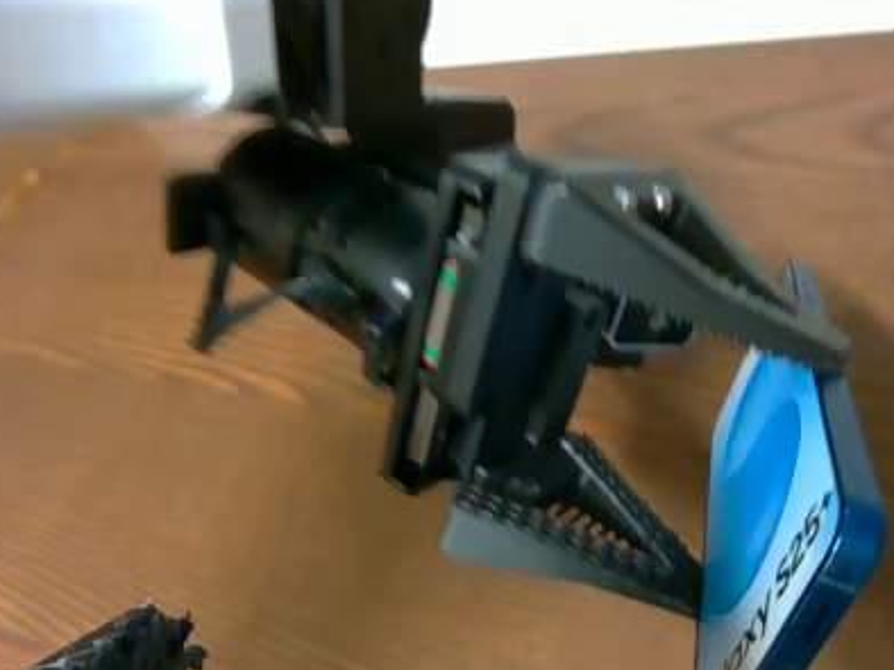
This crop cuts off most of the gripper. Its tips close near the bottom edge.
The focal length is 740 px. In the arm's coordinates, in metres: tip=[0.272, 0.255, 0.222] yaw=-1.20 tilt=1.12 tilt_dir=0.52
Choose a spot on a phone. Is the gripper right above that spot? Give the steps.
Phone: at (797, 518)
Where the gripper would land: below the picture
Gap right in the picture ≈ 0.042 m
Gap up in the picture ≈ 0.042 m
Picture right, in the arm's axes = (cos(yaw), sin(yaw)) = (cos(-1.20), sin(-1.20)) = (0.362, -0.932)
Picture up, in the arm's axes = (-sin(yaw), cos(yaw)) = (0.932, 0.362)
Move = gap right × picture right + gap up × picture up = 0.042 × (0.362, -0.932) + 0.042 × (0.932, 0.362) = (0.054, -0.024) m
Target = tip + move = (0.272, 0.255) + (0.054, -0.024) = (0.326, 0.231) m
Distance to move = √(0.054² + (-0.024)²) = 0.059 m
Lined up (within 0.02 m)? 0.059 ≥ 0.02, so no
